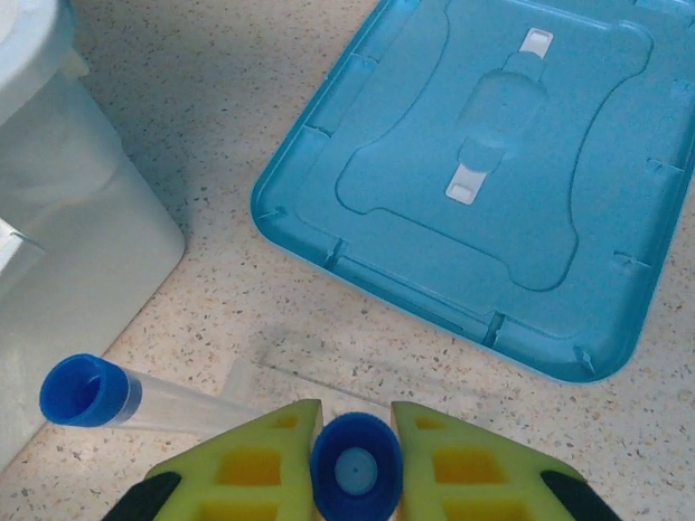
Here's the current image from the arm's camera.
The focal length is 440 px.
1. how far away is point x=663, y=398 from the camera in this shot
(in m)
0.237
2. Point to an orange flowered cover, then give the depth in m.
Not found.
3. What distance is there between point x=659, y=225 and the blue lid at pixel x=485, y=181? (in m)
0.110
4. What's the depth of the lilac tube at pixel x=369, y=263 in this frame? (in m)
No lilac tube in view.
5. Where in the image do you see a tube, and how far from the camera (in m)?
x=356, y=472, 0.071 metres
